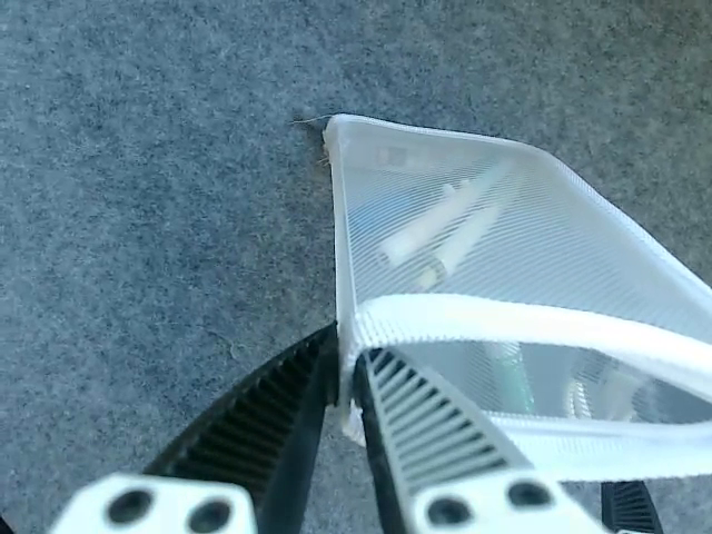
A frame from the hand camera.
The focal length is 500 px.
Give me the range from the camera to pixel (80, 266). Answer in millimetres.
about 283 millimetres
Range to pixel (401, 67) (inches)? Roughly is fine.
about 12 inches
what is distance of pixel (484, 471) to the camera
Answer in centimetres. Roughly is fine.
about 8 centimetres
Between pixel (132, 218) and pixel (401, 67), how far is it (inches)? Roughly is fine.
about 7 inches
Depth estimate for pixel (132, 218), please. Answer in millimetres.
about 288 millimetres
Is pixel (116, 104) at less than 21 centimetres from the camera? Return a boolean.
false
